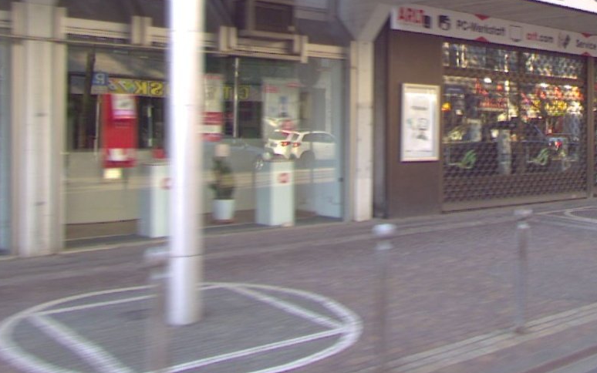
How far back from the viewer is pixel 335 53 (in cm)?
1109

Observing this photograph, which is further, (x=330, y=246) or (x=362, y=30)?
(x=362, y=30)

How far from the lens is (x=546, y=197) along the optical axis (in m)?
13.9

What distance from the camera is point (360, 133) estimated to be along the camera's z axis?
37.0 feet

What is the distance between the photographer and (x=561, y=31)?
1400cm

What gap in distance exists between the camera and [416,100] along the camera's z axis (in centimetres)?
1177

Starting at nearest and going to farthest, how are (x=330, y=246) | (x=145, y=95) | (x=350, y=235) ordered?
(x=330, y=246) < (x=350, y=235) < (x=145, y=95)

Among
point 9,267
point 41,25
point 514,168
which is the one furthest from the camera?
point 514,168

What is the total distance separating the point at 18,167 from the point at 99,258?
4.16ft

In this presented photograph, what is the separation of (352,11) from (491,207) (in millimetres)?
4032

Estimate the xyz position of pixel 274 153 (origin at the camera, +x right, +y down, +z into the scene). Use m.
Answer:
(-0.32, -0.46, 11.13)

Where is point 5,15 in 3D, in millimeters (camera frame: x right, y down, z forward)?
(-3067, -1758, 8366)

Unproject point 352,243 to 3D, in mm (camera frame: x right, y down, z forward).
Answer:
(656, 657, 9177)

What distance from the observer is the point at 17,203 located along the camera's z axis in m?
8.43

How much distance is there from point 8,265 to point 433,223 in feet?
18.3

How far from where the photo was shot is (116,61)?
15.8m

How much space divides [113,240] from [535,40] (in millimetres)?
8339

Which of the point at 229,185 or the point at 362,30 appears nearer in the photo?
the point at 362,30

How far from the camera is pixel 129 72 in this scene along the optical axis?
1688 centimetres

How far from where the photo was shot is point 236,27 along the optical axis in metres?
10.1

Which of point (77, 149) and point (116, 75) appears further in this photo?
point (116, 75)

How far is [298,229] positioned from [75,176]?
3343mm

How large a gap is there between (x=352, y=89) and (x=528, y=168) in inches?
178
